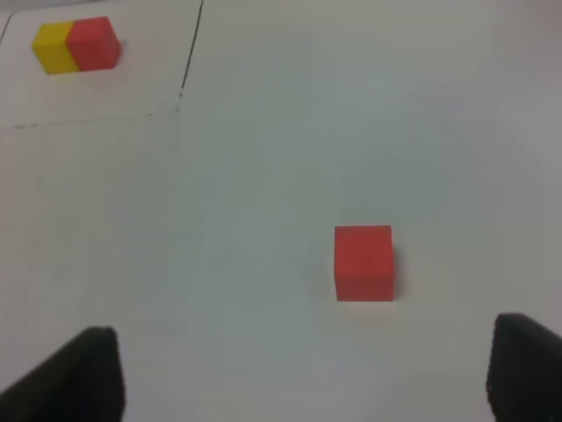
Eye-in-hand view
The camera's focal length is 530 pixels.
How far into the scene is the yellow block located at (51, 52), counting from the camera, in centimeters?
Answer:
58.0 cm
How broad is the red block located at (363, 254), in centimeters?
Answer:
4.0 cm
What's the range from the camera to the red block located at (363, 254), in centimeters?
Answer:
37.1 cm
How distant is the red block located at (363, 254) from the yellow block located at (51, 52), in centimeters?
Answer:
42.1 cm
